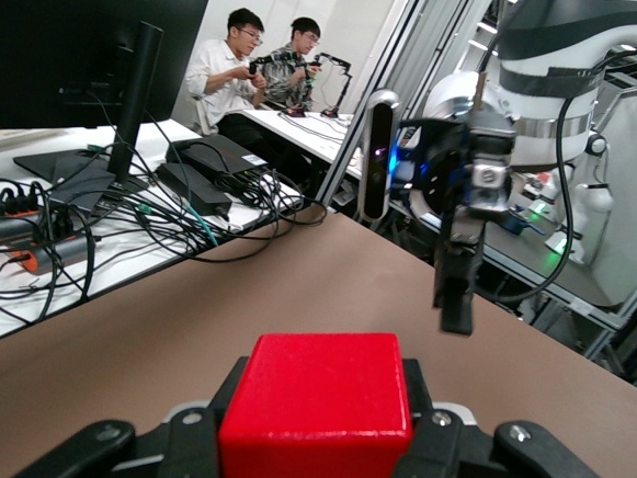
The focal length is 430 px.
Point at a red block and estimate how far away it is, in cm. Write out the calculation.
Pixel: (320, 403)
Edge pixels: (229, 405), (408, 405)
Size in the image = 408 - 229 = 179 px
Real size ~ 4.8 cm
Depth = focal length * real size / size in the image = 430 * 4.8 / 179 = 11.5 cm
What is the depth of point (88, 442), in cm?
10.3
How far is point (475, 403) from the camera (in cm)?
77.5
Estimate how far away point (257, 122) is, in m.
2.084
